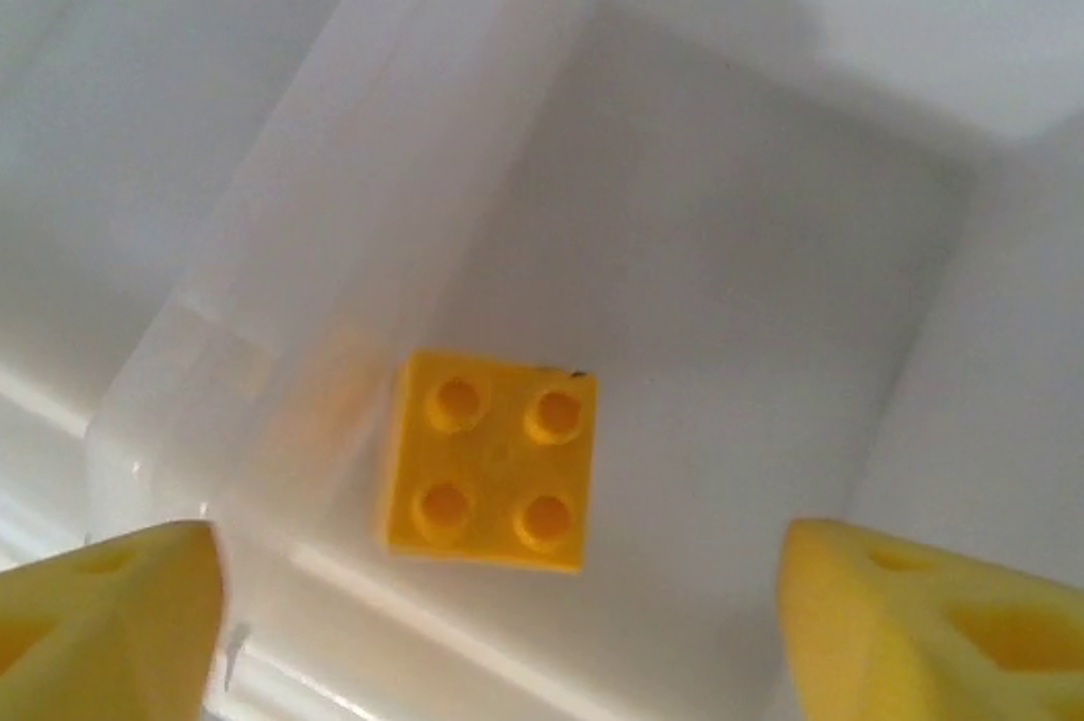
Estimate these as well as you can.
Give me the width of the yellow brick, please. In mm, please.

My estimate is 35 mm.

